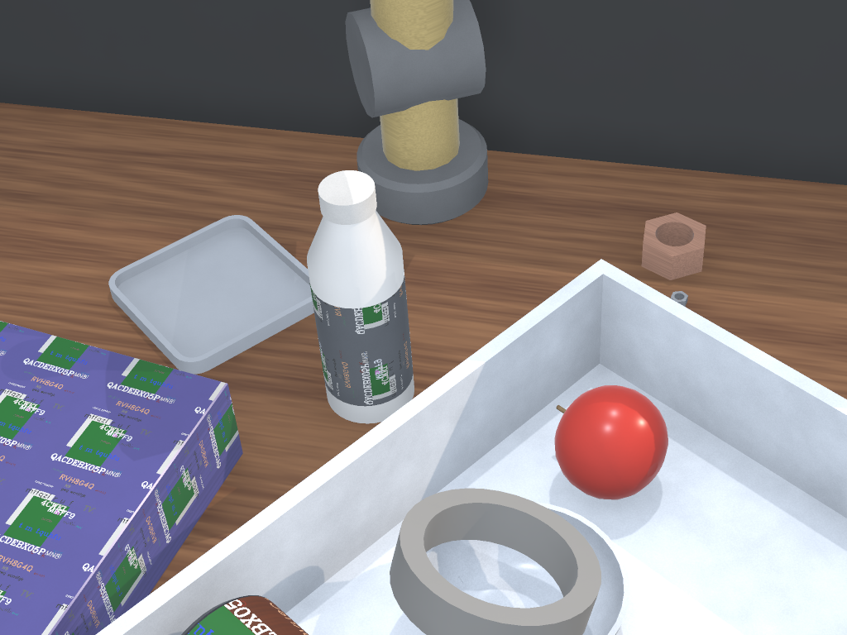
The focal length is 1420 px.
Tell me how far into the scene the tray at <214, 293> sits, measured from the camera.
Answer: 92.3 centimeters
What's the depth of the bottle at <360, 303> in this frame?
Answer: 77.0 centimeters
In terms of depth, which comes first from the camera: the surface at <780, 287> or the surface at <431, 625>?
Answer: the surface at <431, 625>
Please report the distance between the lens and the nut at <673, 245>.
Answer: 93.5 centimeters
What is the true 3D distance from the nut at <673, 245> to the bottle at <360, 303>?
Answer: 26.1 centimeters
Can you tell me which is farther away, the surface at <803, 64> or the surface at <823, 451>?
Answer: the surface at <803, 64>
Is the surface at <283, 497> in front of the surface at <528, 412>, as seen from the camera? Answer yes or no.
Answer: yes
